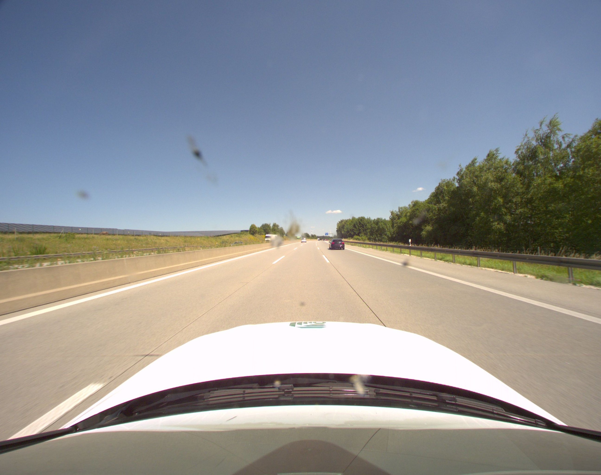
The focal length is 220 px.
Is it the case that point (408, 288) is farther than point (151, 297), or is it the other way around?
point (408, 288)

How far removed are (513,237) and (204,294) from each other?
34.3 meters

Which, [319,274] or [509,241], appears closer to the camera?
[319,274]

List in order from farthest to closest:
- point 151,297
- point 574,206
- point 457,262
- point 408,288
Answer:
1. point 574,206
2. point 457,262
3. point 408,288
4. point 151,297

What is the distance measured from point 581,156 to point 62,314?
1175 inches

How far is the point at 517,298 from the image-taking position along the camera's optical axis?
5409 millimetres

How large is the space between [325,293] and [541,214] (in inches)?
1230

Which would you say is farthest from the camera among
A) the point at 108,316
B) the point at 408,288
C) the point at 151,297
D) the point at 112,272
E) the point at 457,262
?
the point at 457,262

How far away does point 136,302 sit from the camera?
554 cm

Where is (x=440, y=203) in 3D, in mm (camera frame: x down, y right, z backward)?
(-5713, 24364, -40301)

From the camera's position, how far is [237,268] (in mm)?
11882

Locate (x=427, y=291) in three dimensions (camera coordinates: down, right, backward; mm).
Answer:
(1527, 3447, -6294)

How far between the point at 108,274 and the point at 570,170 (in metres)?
33.3

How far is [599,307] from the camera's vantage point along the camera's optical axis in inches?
184

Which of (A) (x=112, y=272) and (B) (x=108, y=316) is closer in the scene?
(B) (x=108, y=316)

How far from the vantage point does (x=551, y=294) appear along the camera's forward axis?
18.8 feet

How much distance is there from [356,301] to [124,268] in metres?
8.16

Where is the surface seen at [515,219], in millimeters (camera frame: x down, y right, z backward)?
(-1763, 22259, -23739)

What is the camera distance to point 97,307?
5.18 meters

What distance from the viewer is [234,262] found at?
1463 cm

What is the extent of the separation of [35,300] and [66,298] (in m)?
0.67

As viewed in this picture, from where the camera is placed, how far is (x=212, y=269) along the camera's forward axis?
11339mm

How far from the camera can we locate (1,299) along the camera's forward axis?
4.83 meters
